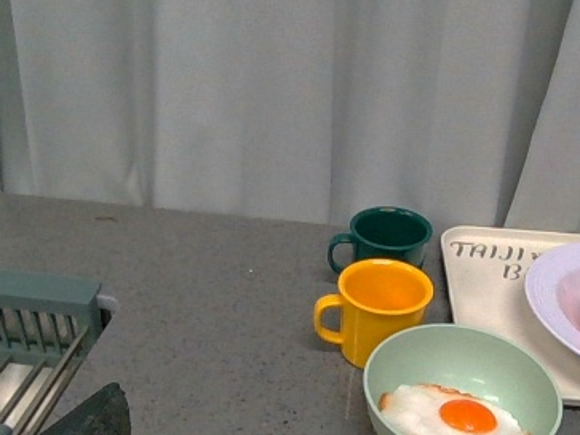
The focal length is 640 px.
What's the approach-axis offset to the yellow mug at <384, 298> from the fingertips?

14.9 inches

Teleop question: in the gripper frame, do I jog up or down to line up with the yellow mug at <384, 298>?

down

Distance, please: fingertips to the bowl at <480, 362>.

15.5 inches

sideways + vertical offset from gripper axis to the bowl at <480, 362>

4.0 inches to the right, 8.6 inches down

